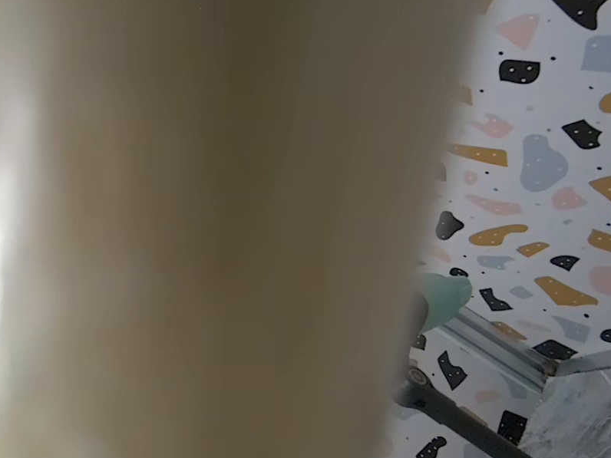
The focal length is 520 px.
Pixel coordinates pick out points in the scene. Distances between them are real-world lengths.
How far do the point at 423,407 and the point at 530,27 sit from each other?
28.5 centimetres

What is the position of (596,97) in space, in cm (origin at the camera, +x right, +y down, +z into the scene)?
(19.6, -8.5, 47.2)

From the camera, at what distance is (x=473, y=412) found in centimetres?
75.0

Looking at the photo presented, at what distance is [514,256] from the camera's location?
0.646 m

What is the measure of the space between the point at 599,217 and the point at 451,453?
1.078 ft

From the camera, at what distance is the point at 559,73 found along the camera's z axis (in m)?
0.470

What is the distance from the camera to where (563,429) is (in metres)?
0.633

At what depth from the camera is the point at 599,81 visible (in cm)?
46.1

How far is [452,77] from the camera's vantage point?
0.092 m

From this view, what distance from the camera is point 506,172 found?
1.846 ft

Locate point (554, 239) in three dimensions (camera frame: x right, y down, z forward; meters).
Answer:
(0.223, 0.014, 0.599)

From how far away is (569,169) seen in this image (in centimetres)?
53.2

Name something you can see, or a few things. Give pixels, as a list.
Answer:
- handle (197, 304)
